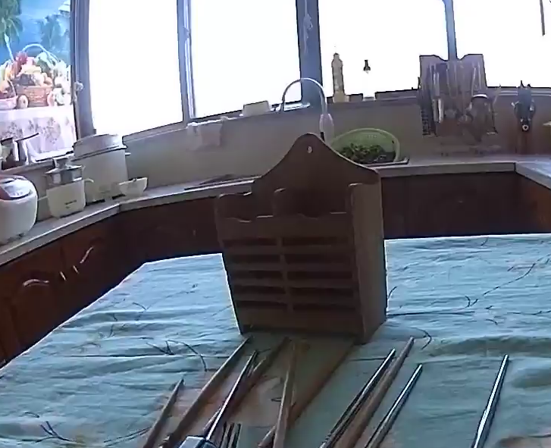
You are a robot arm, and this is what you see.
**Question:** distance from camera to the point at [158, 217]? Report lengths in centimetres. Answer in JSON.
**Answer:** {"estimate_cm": 168.6}

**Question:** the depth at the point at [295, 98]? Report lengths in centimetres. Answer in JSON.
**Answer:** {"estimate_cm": 215.3}

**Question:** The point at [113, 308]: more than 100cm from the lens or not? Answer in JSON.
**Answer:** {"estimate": false}

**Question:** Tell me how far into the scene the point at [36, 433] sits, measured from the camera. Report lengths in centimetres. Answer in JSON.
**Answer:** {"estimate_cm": 33.0}

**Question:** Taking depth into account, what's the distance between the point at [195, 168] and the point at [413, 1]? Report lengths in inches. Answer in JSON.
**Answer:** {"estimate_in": 50.0}

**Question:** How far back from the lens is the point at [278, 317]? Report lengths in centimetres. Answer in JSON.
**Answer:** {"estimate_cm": 43.9}

